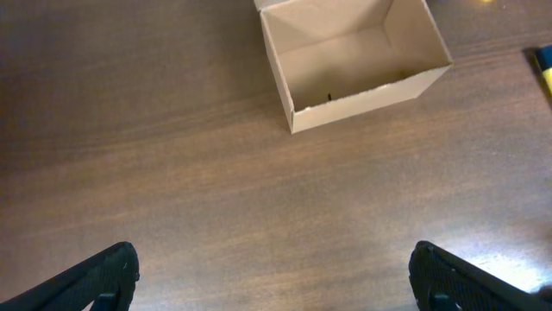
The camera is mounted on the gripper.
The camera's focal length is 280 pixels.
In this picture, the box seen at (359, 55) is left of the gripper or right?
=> Right
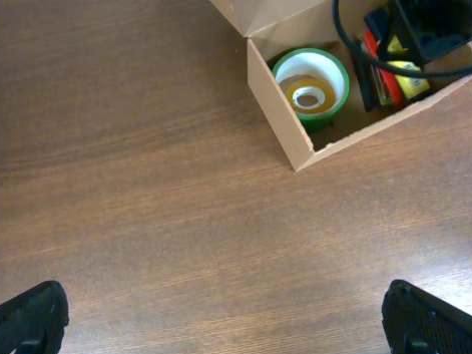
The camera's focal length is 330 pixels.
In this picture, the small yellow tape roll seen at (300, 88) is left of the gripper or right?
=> Right
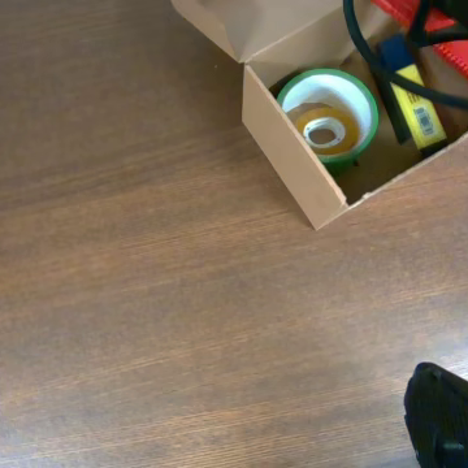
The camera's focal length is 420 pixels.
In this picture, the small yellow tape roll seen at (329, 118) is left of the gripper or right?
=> Right
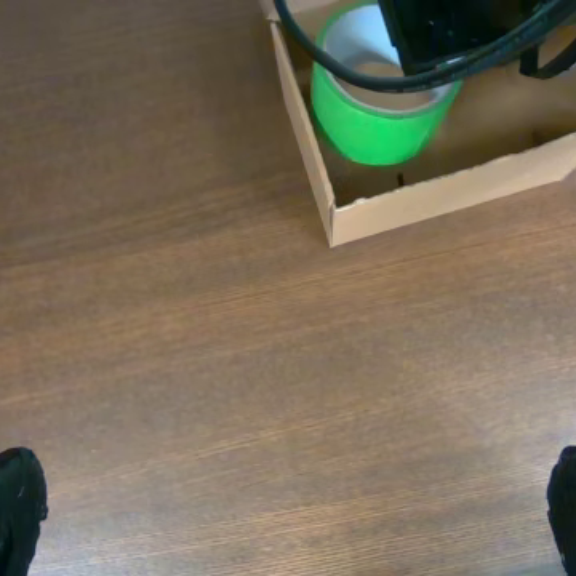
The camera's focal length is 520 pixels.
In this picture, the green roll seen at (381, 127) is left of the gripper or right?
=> Right
